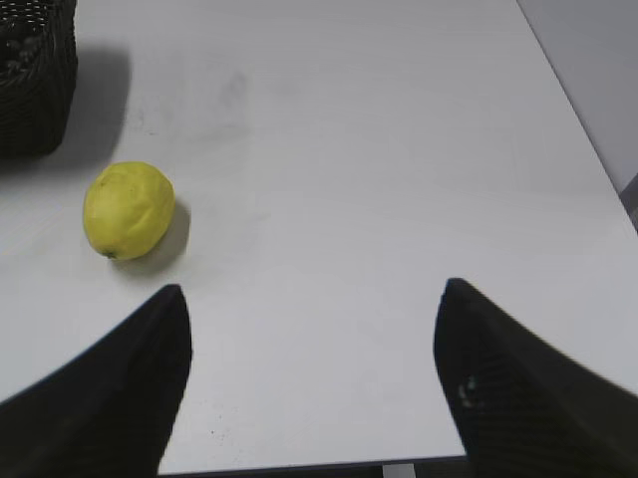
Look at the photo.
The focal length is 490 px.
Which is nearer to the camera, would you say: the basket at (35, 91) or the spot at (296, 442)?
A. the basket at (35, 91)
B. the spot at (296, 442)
B
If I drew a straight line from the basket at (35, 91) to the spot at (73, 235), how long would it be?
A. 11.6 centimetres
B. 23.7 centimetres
A
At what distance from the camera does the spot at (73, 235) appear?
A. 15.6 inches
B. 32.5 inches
A
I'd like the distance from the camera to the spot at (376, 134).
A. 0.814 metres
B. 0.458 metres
B
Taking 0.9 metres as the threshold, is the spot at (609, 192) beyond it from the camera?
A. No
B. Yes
A
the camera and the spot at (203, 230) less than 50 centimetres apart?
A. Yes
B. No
A
